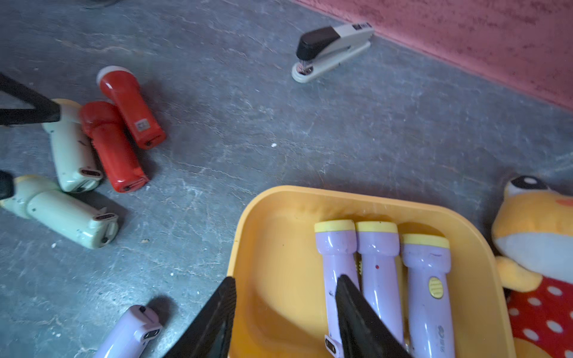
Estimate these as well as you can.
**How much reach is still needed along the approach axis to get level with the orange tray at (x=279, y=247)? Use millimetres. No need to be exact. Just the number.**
122

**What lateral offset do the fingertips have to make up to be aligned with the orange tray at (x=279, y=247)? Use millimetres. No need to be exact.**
6 to the left

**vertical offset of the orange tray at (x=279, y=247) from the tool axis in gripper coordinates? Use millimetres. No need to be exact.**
97 down

